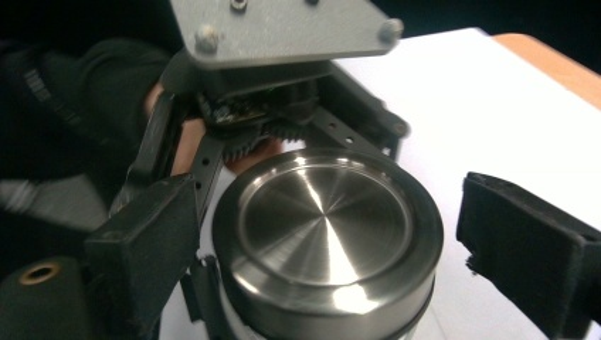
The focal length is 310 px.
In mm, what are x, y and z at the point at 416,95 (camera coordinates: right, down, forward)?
(154, -98, 407)

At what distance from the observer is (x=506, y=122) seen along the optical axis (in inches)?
14.30

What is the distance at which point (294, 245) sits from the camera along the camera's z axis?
0.095 metres

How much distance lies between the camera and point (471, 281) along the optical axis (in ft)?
0.784

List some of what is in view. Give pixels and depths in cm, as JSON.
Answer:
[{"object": "lid", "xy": [326, 228], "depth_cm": 9.9}]

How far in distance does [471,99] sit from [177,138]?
0.384m

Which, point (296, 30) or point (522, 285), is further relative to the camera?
point (296, 30)

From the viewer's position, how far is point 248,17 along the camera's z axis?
8.9 centimetres

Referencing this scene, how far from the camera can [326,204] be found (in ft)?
0.348

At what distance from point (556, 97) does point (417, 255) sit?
43.4cm

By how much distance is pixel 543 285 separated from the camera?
0.067 metres

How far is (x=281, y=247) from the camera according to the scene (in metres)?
0.095

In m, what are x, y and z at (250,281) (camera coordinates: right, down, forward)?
(-0.014, 0.032, 0.088)

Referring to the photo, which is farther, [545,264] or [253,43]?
[253,43]

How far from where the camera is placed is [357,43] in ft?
0.324

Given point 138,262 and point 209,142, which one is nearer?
point 138,262

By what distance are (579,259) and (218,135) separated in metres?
0.125
